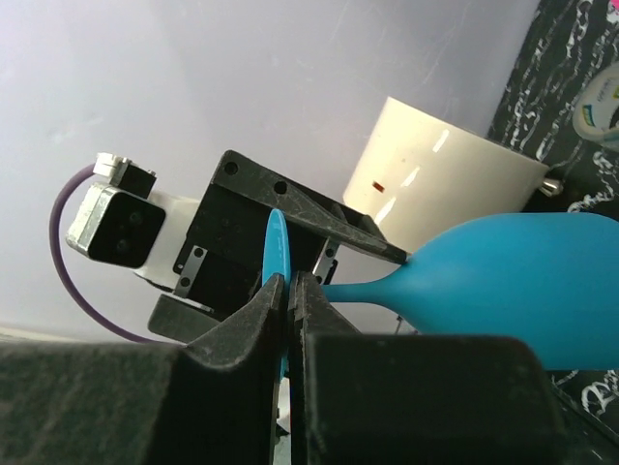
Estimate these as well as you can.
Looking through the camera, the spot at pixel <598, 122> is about 46.8 cm away.
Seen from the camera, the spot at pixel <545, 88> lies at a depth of 59.3 cm.
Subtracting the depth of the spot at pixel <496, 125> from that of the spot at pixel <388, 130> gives -17.8 cm.
